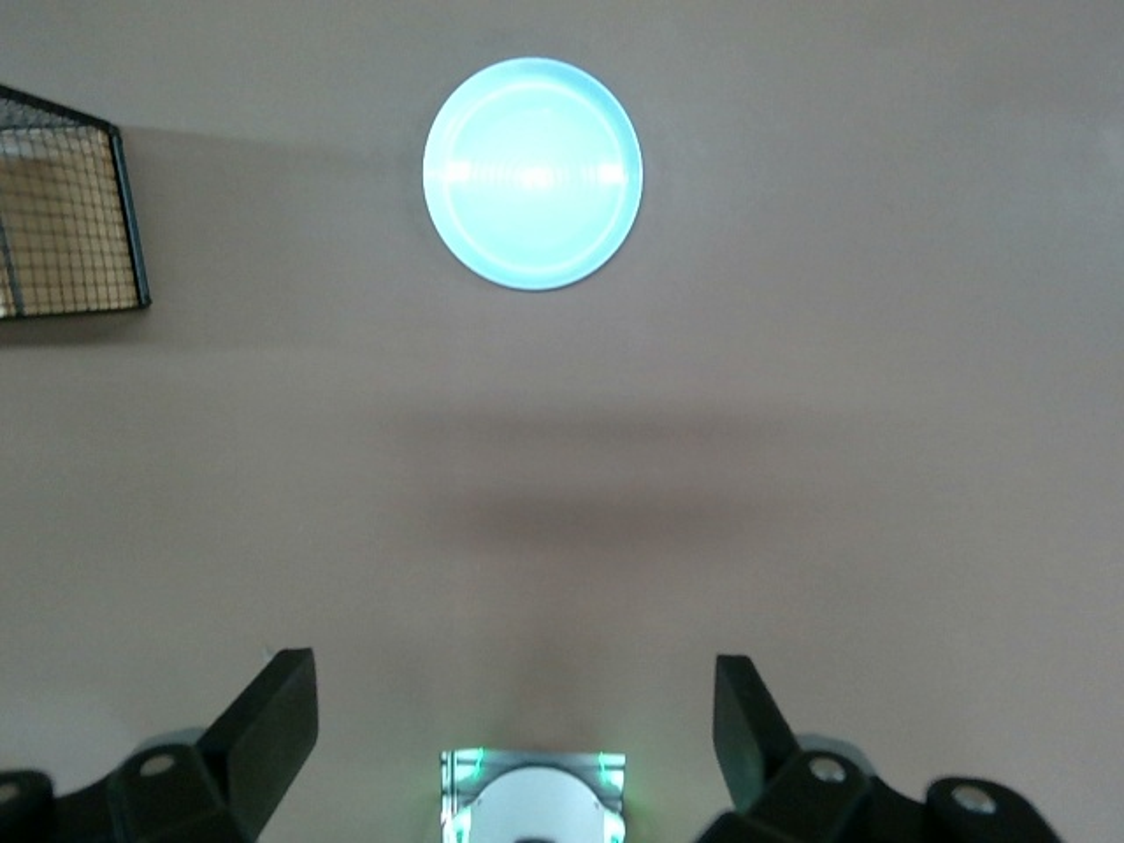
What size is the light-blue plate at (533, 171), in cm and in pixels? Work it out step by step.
True span: about 18.6 cm
Opposite edges: (533, 58), (533, 288)
Span in pixels = 288 - 58 = 230 px
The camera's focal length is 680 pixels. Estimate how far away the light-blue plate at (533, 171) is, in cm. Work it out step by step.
Depth = focal length * true span / span in pixels = 680 * 18.6 / 230 = 55.0 cm
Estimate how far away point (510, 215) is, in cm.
58.9
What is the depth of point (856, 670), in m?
0.695
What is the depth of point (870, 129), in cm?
57.4
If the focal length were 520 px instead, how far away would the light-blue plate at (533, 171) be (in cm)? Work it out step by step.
Depth = focal length * true span / span in pixels = 520 * 18.6 / 230 = 42.1 cm
